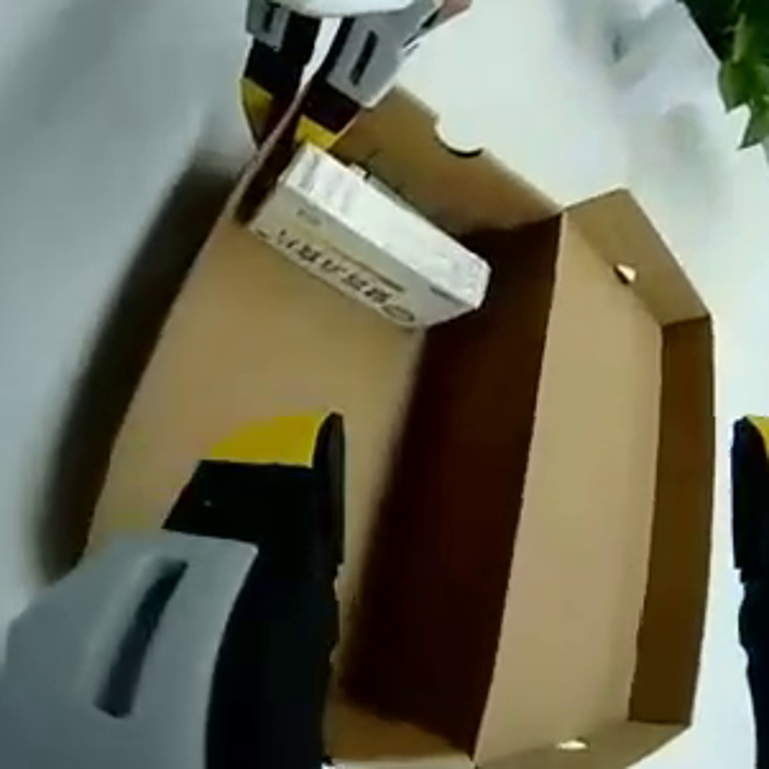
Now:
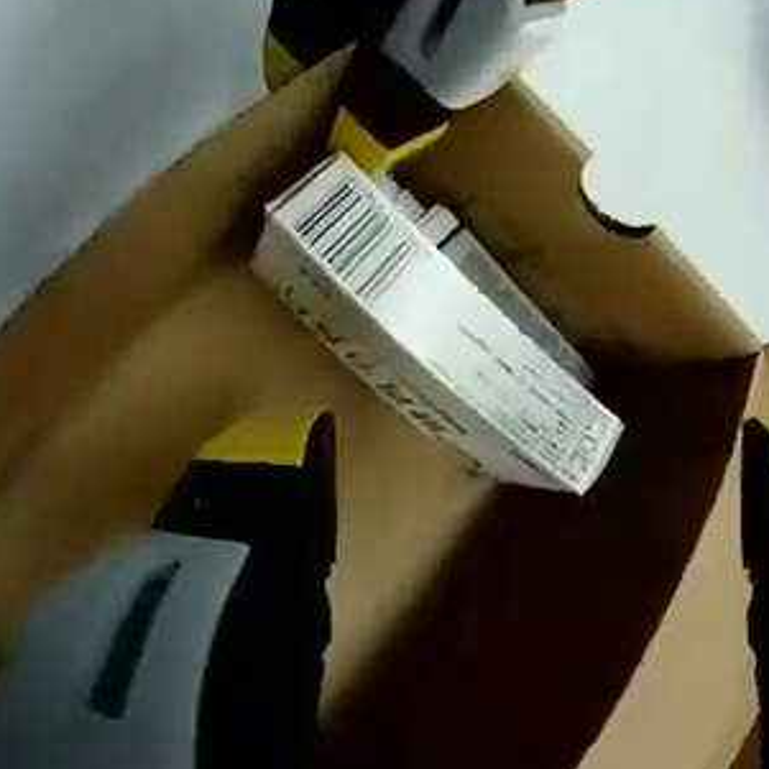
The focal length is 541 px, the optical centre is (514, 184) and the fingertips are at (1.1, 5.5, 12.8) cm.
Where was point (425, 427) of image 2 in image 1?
[374, 302]
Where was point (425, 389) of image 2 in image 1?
[377, 262]
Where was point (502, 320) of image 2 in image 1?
[409, 212]
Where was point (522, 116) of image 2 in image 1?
[398, 100]
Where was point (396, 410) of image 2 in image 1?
[353, 296]
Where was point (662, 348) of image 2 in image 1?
[503, 219]
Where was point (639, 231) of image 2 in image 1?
[474, 153]
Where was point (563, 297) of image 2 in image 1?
[437, 202]
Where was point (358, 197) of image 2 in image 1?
[324, 164]
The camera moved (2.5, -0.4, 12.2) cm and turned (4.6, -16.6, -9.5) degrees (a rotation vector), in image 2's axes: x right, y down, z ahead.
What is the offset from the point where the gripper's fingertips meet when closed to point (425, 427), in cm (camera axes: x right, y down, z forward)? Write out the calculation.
Match in image 1: (374, 302)
Lens distortion: too large to triangulate
Depth: about 17.4 cm
Right of the camera: about -3.1 cm
Down from the camera: about 8.5 cm
From the fingertips = (right, down, depth) - fingertips = (-3.1, 8.5, 17.4) - (1.1, 5.5, 12.8) = (-4.2, 3.0, 4.6) cm
Would closing now pinch that exact spot? no
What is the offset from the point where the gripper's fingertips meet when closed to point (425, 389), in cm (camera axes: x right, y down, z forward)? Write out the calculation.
Match in image 1: (377, 262)
Lens distortion: too large to triangulate
Depth: about 14.0 cm
Right of the camera: about -2.5 cm
Down from the camera: about 5.7 cm
From the fingertips = (right, down, depth) - fingertips = (-2.5, 5.7, 14.0) - (1.1, 5.5, 12.8) = (-3.6, 0.2, 1.2) cm
Would closing now pinch that exact spot? maybe
